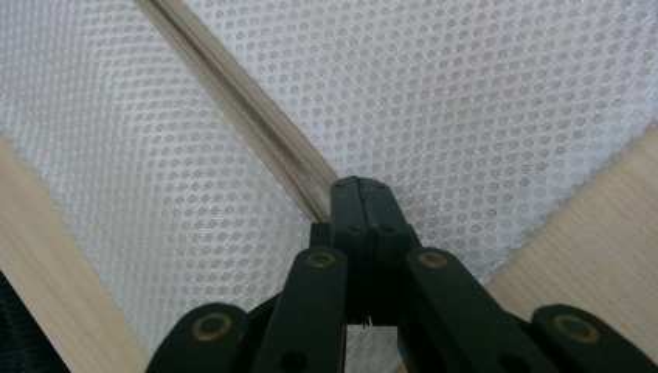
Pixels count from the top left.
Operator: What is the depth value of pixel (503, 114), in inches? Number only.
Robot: 4.2
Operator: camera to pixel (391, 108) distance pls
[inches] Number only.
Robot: 4.5
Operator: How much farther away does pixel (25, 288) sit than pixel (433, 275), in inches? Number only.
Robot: 2.7
